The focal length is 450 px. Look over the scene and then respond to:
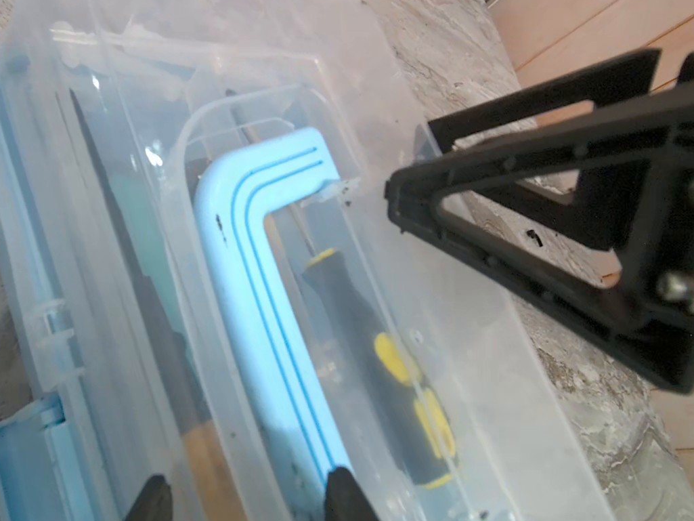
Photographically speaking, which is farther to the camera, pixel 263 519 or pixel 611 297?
pixel 611 297

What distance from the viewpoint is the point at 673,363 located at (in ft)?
0.42

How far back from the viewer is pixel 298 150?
5.18 inches

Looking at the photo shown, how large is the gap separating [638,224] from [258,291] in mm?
92

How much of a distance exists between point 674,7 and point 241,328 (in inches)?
29.89

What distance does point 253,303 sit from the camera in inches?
4.23

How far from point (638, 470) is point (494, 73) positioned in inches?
17.59

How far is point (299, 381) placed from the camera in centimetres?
10.9

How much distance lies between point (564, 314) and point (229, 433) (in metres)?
0.09

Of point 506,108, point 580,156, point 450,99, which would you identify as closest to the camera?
point 580,156

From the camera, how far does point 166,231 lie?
0.343ft

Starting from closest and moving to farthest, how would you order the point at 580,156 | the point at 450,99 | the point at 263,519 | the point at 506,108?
the point at 263,519
the point at 580,156
the point at 506,108
the point at 450,99

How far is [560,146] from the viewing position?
12.2 centimetres

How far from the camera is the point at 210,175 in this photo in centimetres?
11.0

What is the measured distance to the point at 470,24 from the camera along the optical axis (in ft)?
2.17

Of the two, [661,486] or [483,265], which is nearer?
[483,265]

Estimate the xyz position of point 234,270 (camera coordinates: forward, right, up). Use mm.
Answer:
(106, -27, -2)

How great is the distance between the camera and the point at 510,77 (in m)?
0.69

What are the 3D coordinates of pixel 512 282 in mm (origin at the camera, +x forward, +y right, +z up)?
(141, 44, -5)

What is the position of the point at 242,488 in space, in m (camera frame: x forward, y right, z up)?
(0.098, -0.023, -0.046)

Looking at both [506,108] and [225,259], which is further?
[506,108]

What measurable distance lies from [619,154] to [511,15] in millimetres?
763

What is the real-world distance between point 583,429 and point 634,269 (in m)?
0.40
